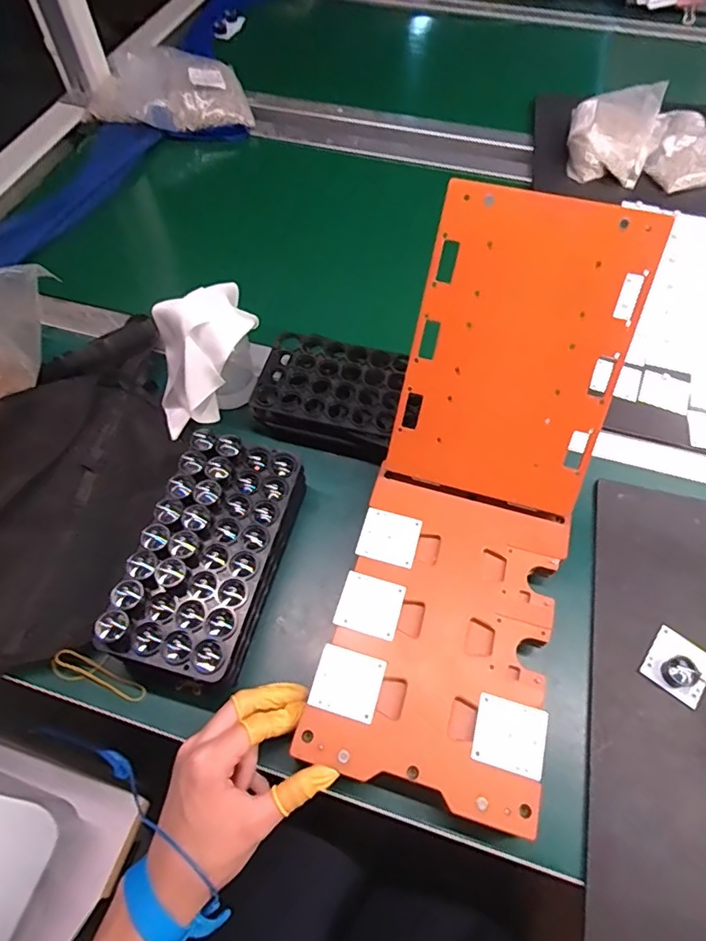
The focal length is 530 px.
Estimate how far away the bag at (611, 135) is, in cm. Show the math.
Edges: (627, 87), (627, 189)
True size ~ 14.5 cm
Apparent size = 189 - 87 = 102 px
Distance = focal length * true size / apparent size = 530 * 14.5 / 102 = 75.3 cm
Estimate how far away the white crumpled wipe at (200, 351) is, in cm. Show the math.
Edges: (201, 287), (217, 422)
True size ~ 13.0 cm
Apparent size = sqrt((217 - 201)**2 + (422 - 287)**2) = 136 px
Distance = focal length * true size / apparent size = 530 * 13.0 / 136 = 50.7 cm
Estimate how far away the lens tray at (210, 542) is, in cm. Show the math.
Edges: (234, 436), (148, 668)
True size ~ 20.7 cm
Apparent size = sqrt((234 - 148)**2 + (668 - 436)**2) = 247 px
Distance = focal length * true size / apparent size = 530 * 20.7 / 247 = 44.4 cm
